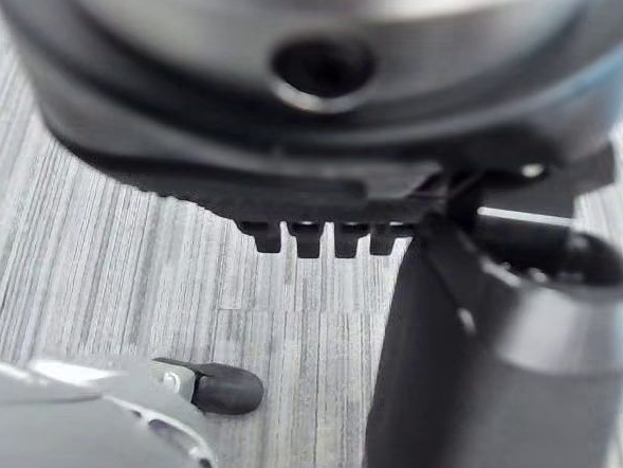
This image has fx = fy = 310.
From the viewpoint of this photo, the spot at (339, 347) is 576mm away.
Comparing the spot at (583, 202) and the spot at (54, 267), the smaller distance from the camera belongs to the spot at (54, 267).
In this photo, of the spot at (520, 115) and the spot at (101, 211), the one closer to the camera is the spot at (520, 115).
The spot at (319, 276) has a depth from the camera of 605mm.
